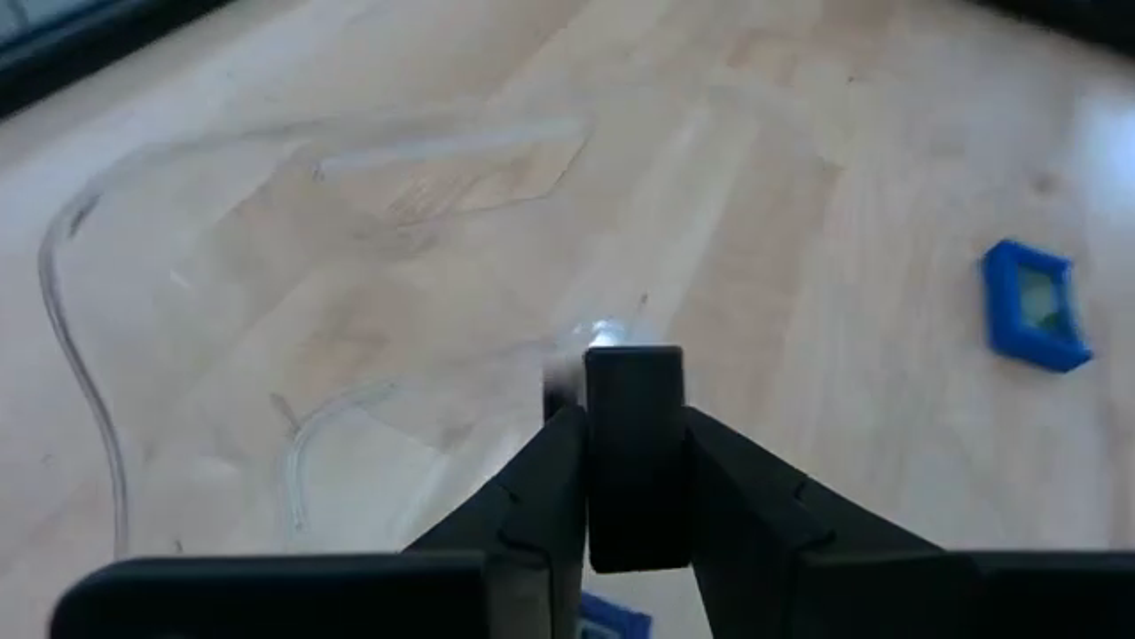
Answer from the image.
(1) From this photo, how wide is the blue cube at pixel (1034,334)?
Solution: 0.039 meters
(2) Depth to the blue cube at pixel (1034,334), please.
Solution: 0.254 meters
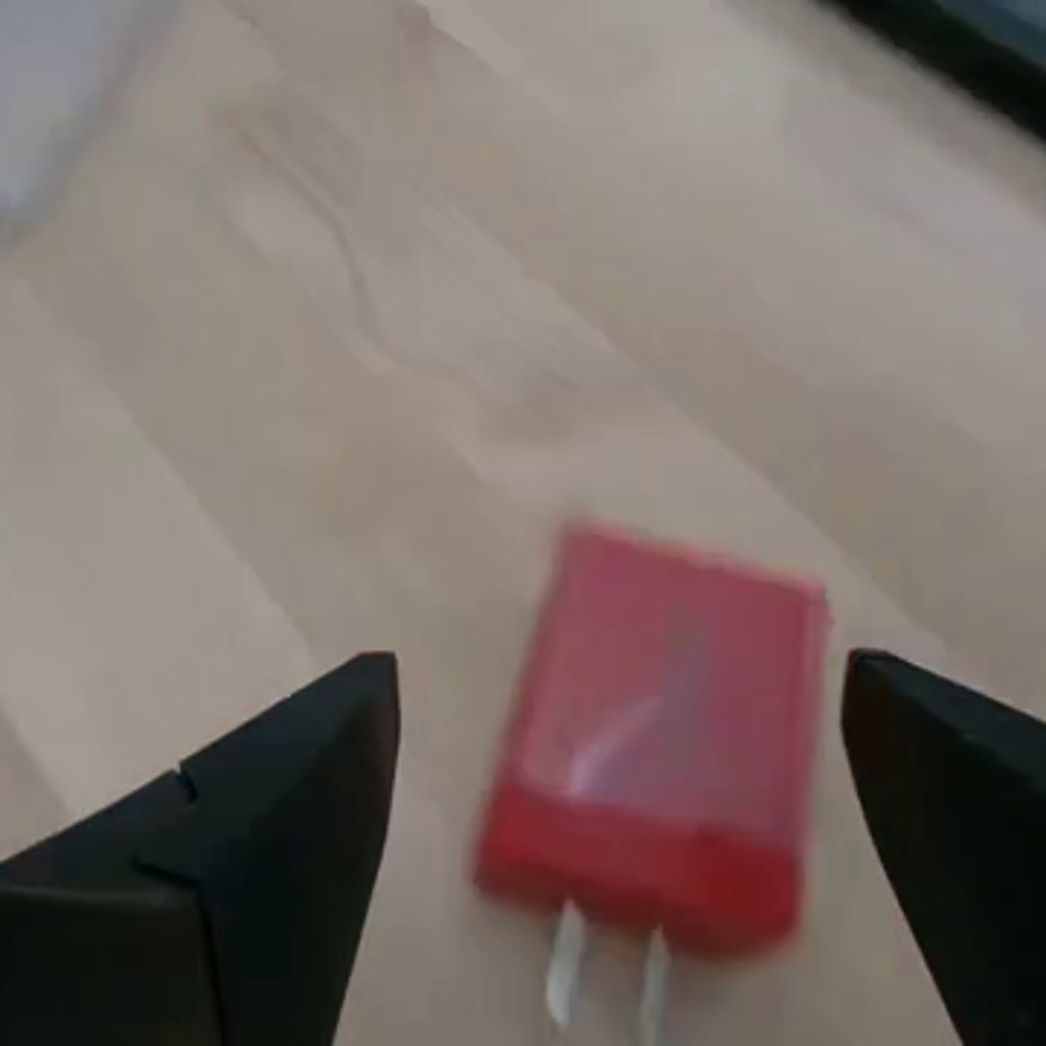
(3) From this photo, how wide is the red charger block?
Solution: 0.044 meters
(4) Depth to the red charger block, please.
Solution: 0.134 meters
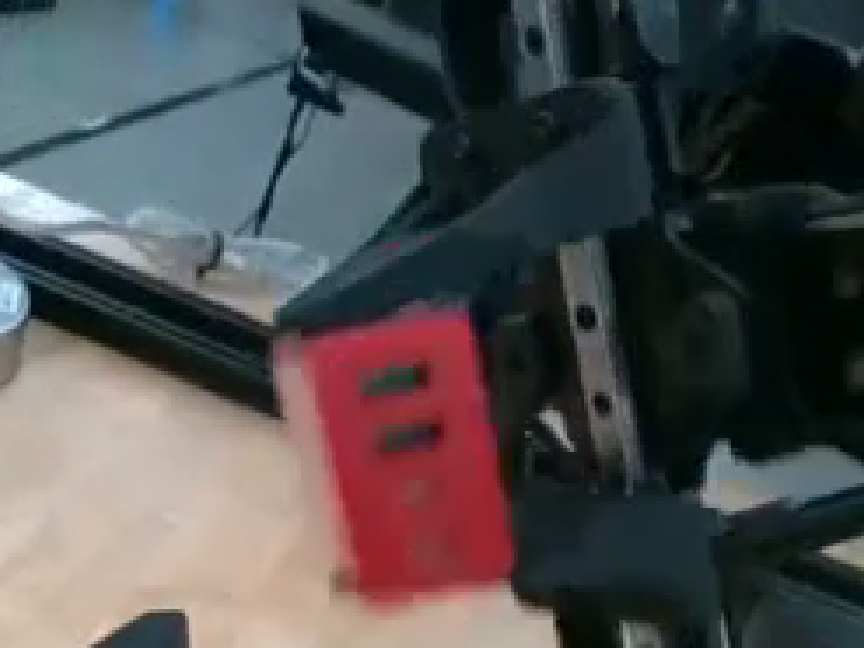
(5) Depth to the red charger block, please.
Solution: 0.185 meters
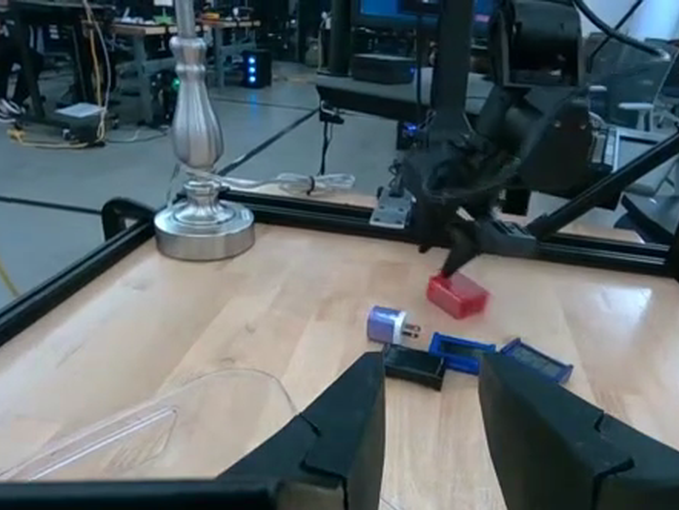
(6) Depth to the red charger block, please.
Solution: 0.557 meters
